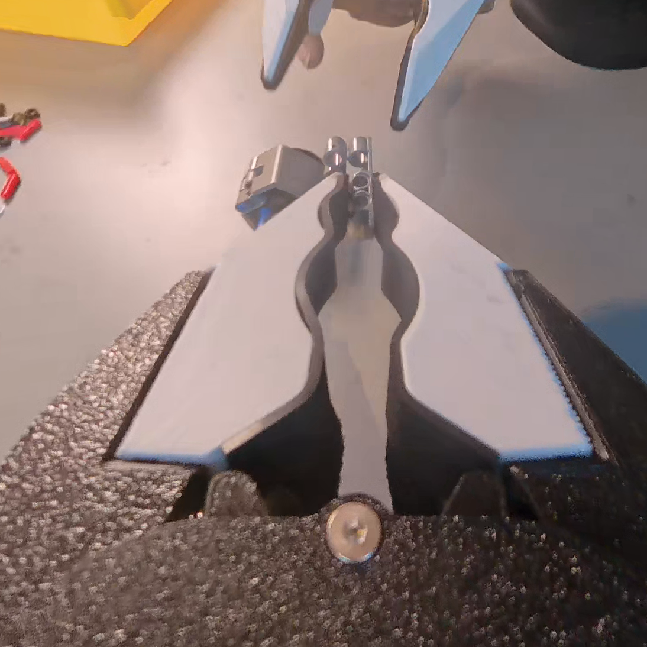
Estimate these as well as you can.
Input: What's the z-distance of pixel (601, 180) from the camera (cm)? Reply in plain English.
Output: In this image, the depth of pixel (601, 180) is roughly 23.5 cm.
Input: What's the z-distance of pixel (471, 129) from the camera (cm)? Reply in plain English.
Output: In this image, the depth of pixel (471, 129) is roughly 26.1 cm.
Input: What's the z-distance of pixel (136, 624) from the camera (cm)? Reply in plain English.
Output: In this image, the depth of pixel (136, 624) is roughly 5.4 cm.
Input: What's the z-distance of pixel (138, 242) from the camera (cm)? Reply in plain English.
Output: In this image, the depth of pixel (138, 242) is roughly 24.5 cm.
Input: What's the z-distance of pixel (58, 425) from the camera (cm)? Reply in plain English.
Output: In this image, the depth of pixel (58, 425) is roughly 7.5 cm.
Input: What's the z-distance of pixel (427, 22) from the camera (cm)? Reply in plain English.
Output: In this image, the depth of pixel (427, 22) is roughly 14.6 cm.
